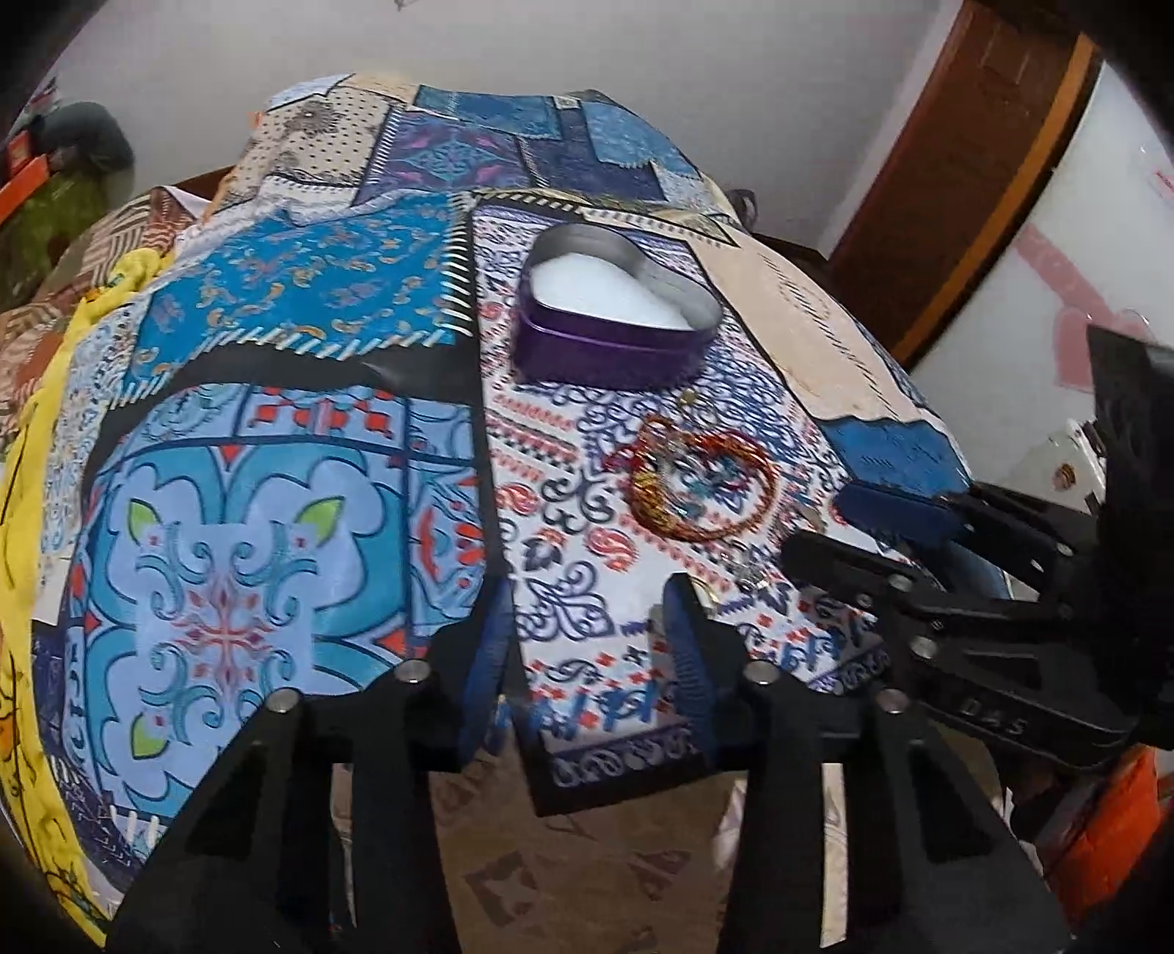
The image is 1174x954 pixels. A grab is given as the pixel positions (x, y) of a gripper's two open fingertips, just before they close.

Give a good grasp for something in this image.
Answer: [[724, 492], [735, 420]]

